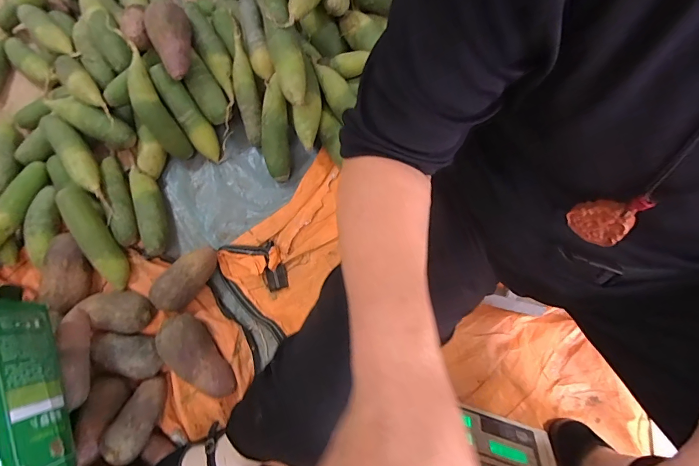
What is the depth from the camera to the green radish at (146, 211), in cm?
76.5
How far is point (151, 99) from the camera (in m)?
0.724
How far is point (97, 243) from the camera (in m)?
0.682
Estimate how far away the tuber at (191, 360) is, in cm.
66.1
